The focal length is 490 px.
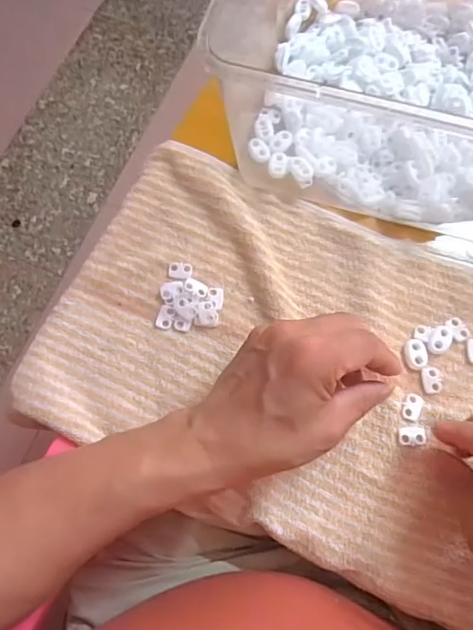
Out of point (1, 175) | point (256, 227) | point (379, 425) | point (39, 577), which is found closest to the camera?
point (39, 577)

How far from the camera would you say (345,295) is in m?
0.380

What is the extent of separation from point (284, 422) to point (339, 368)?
1.65 inches

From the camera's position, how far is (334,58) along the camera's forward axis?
43.2 centimetres

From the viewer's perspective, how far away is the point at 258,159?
398 millimetres

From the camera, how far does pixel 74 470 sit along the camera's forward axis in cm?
28.2

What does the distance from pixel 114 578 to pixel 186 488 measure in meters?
0.149

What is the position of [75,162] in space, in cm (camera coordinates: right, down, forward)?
(-33.2, -31.4, 102.0)

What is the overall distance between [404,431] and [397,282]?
11.3 centimetres

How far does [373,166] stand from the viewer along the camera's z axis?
1.350ft

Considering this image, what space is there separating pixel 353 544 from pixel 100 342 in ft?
0.740

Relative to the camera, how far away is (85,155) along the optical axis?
1.025 metres

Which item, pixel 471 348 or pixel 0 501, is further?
pixel 471 348

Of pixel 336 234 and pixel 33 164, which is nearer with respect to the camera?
pixel 336 234

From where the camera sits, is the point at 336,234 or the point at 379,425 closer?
the point at 379,425

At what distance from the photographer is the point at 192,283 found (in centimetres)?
37.5

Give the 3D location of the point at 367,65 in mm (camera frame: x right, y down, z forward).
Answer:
(111, -211, 426)

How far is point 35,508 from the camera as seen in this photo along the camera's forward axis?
0.895 feet

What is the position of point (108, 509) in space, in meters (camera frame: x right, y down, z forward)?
(-0.070, 0.107, 0.266)

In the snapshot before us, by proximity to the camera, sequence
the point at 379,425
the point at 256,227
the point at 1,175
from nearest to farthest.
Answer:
the point at 379,425
the point at 256,227
the point at 1,175

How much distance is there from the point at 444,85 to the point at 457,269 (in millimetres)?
162

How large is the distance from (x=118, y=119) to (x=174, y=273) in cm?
78.6

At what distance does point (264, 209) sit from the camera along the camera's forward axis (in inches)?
15.86
